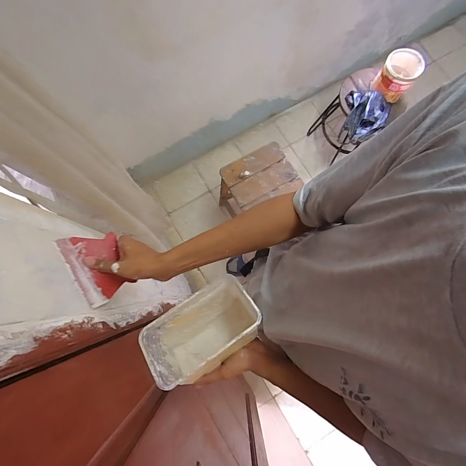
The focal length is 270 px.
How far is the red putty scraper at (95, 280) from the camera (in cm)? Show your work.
Edge pixels: (71, 236), (105, 304)
Real size ≈ 13.1 cm
Size in pixels = √((105 - 71)² + (304 - 236)²) = 76 px
Depth = focal length × real size / size in pixels = 270 × 13.1 / 76 = 46.5 cm
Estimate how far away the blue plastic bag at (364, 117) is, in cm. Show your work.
Edge pixels: (358, 90), (358, 145)
Real size ≈ 26.0 cm
Size in pixels = 145 - 90 = 55 px
Depth = focal length × real size / size in pixels = 270 × 26.0 / 55 = 127.6 cm
